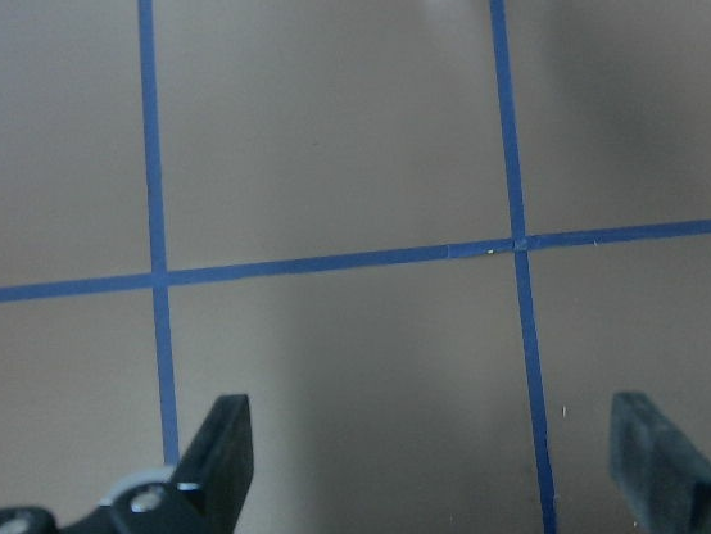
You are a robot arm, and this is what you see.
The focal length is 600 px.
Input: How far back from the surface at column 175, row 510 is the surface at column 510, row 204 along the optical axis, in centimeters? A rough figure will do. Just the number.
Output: 31
